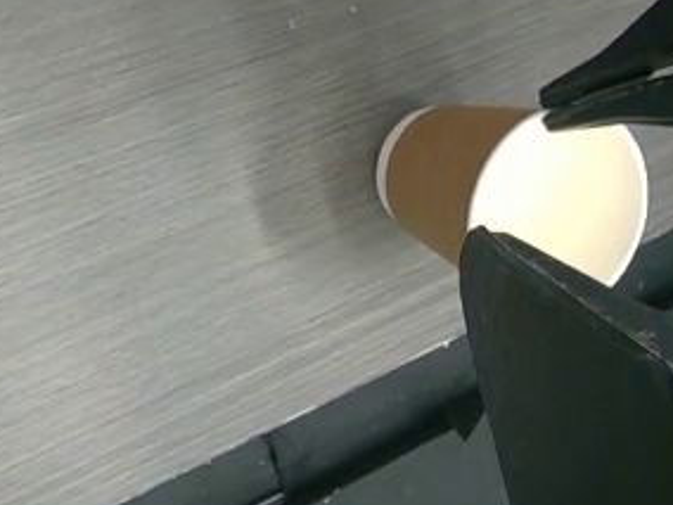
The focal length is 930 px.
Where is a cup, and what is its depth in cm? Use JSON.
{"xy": [460, 169], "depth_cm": 36.7}
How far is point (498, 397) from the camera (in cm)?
13.1
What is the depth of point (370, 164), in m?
0.45
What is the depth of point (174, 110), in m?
0.41
